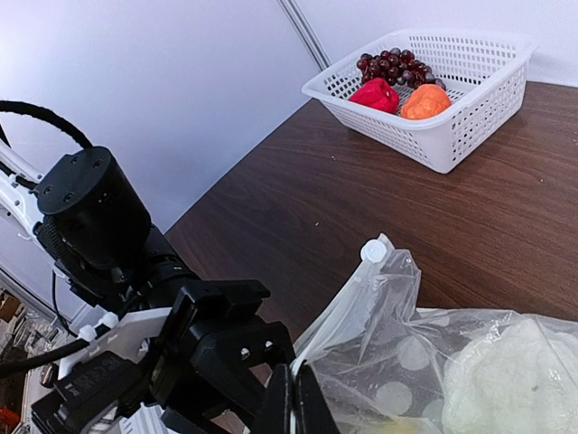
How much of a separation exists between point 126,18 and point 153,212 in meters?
0.469

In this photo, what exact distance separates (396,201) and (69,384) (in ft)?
1.211

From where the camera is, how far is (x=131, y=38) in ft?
1.785

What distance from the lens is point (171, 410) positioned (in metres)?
0.137

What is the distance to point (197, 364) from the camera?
0.421 ft

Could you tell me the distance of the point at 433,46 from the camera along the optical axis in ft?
1.517

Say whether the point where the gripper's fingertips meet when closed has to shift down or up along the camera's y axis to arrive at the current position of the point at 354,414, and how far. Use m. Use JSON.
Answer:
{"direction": "down", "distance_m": 0.087}

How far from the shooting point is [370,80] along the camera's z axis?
0.500 m

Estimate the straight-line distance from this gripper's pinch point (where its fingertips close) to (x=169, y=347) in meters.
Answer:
0.082

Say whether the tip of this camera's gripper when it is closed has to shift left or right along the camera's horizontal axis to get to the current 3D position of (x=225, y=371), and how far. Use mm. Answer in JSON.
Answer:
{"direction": "left", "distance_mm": 33}

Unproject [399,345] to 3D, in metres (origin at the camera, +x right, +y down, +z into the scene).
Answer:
(0.080, 0.099, 0.208)

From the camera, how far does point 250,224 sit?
50.6cm

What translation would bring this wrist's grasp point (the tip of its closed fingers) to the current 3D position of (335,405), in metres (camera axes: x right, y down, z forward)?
(0.028, 0.080, 0.095)

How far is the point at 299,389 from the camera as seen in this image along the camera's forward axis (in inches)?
2.96

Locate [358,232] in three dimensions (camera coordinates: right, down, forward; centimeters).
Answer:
(8.0, 2.1, 36.9)

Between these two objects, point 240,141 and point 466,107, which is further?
point 240,141

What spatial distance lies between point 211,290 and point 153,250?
0.242ft

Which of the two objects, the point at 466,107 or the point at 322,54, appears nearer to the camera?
the point at 466,107

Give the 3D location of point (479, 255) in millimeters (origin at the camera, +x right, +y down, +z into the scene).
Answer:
(182, 39, 260)

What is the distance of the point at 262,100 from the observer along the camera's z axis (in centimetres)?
76.9

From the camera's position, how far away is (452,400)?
15.9 cm

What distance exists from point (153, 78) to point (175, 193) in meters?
0.284

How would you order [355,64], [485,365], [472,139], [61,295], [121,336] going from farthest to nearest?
[61,295]
[355,64]
[472,139]
[485,365]
[121,336]

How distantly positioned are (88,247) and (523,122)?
0.499 metres

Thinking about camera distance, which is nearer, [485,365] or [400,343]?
[485,365]

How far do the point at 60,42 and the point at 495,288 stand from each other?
0.841 m

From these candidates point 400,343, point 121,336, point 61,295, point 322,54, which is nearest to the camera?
point 121,336
